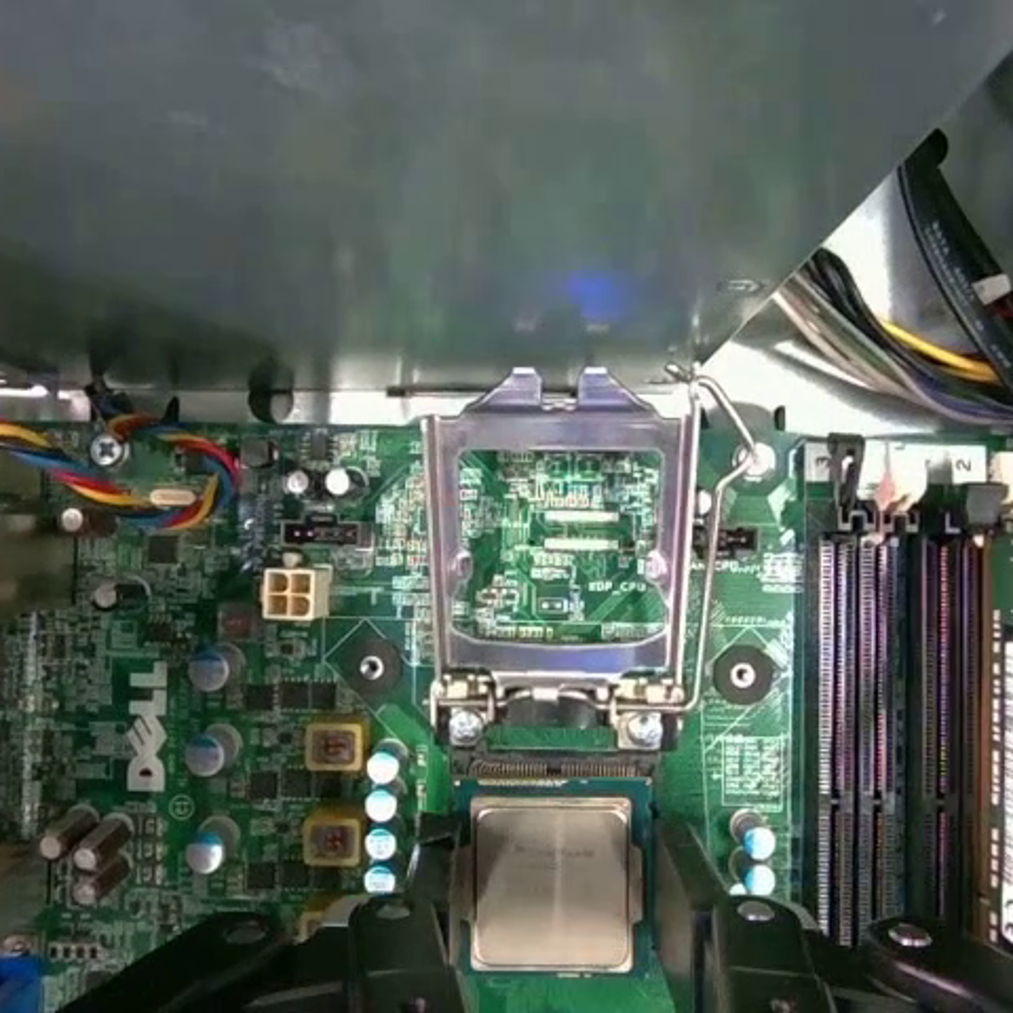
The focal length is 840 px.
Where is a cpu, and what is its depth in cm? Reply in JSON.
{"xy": [553, 889], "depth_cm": 15.3}
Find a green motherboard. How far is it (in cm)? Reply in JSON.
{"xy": [256, 632], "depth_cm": 17.0}
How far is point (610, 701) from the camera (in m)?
0.165
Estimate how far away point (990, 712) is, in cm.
15.5
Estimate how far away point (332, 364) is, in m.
0.152
